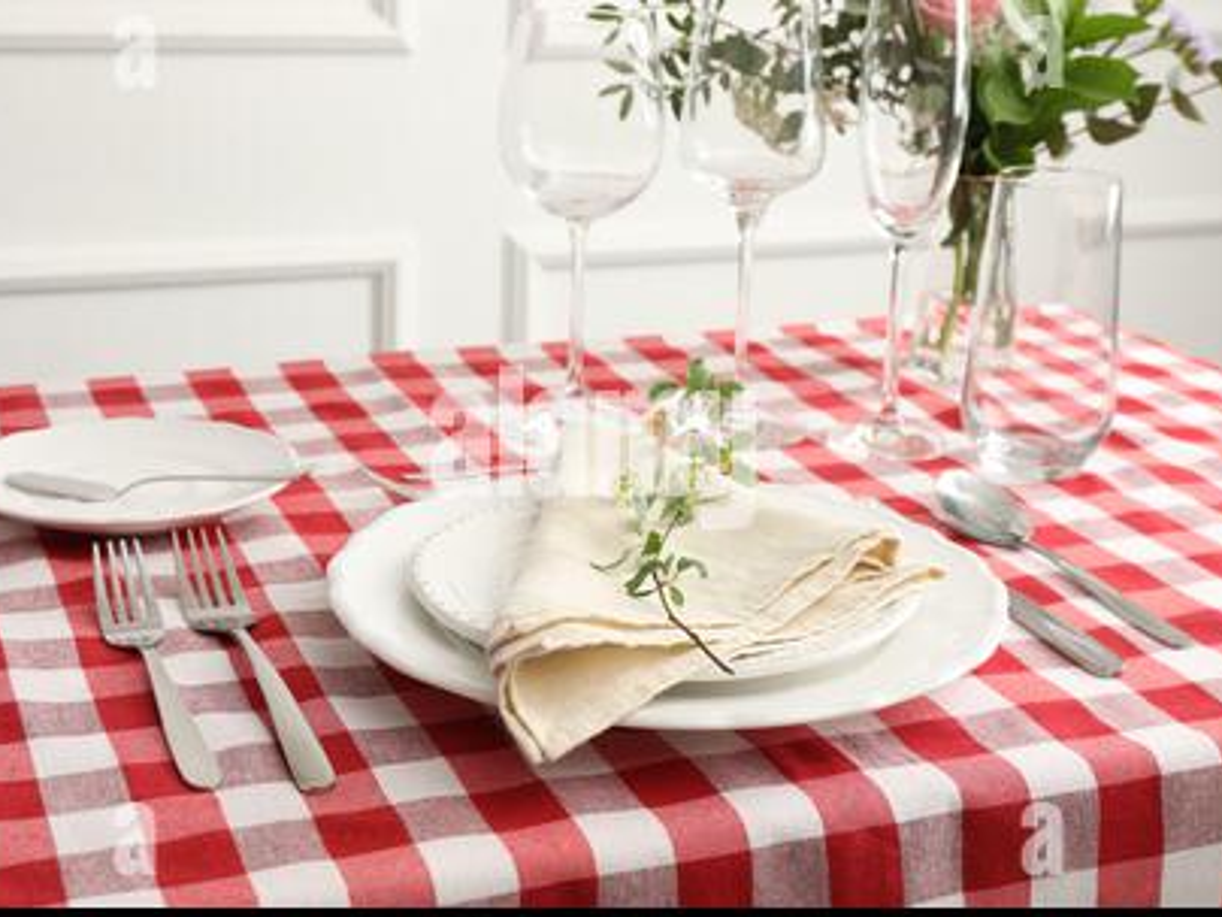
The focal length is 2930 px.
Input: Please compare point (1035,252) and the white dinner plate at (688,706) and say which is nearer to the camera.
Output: Pretty sure it's the white dinner plate at (688,706).
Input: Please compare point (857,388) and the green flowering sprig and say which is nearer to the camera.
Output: Pretty sure it's the green flowering sprig.
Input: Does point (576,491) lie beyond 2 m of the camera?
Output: No
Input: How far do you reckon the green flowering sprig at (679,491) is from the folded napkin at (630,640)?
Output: About 0.14 m apart.
